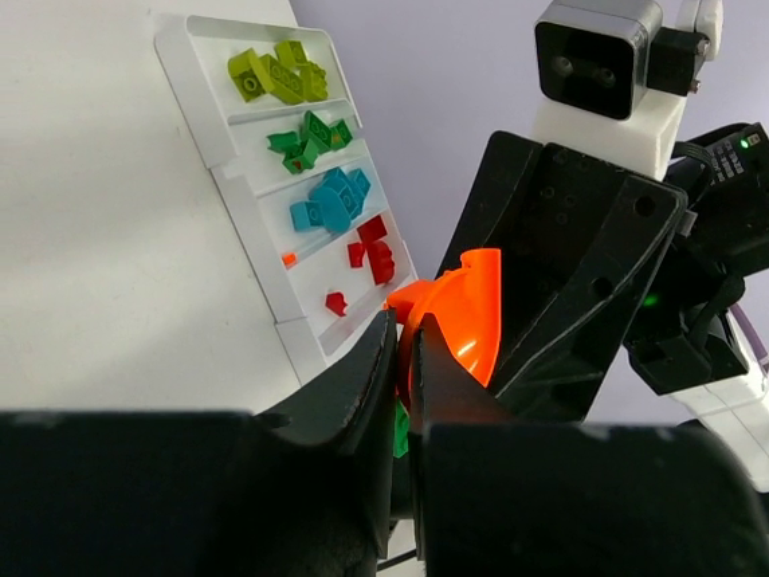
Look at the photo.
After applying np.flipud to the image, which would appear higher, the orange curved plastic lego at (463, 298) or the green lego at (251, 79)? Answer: The orange curved plastic lego
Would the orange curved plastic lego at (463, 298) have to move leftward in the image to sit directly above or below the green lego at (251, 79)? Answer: Yes
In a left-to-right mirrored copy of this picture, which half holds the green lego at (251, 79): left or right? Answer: Right
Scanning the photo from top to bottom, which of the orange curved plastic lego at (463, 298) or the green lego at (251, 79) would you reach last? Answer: The orange curved plastic lego
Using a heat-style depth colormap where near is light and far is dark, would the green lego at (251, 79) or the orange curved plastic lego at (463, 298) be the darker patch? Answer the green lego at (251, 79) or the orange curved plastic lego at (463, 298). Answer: The green lego
